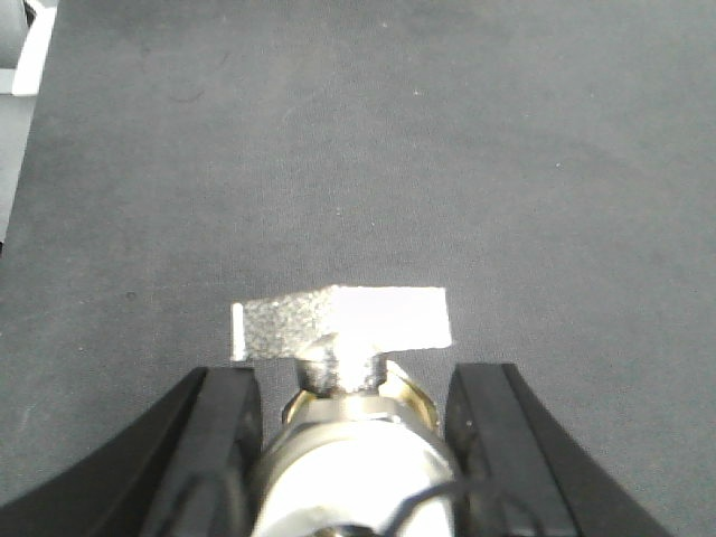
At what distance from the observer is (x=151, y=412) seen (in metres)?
0.099

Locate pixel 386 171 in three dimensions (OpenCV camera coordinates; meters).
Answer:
(0.043, -0.076, 0.579)

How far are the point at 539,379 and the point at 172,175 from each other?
0.407 meters

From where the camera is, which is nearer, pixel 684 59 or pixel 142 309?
pixel 142 309

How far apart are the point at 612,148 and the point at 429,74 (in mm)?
218

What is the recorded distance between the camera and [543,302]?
0.503m

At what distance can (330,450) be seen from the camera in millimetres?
93

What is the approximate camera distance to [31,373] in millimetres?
473

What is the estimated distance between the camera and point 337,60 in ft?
2.181

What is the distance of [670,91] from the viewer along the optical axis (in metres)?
0.637

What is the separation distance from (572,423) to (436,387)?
11.0cm

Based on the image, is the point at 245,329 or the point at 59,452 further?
the point at 59,452

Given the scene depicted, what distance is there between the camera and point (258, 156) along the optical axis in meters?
0.591

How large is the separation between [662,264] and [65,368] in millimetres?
546

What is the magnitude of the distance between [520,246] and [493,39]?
29.4 cm

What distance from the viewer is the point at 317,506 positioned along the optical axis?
0.089m

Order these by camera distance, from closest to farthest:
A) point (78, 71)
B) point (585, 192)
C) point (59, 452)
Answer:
point (59, 452) → point (585, 192) → point (78, 71)

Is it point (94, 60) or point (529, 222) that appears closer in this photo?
point (529, 222)

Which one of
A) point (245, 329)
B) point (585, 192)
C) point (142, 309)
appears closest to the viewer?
point (245, 329)

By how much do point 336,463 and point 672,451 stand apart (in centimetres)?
45.0

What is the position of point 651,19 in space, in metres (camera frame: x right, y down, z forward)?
(0.385, -0.282, 0.699)

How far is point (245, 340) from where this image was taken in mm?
117

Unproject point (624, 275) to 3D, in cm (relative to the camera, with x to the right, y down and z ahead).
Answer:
(25.9, 3.0, 51.6)
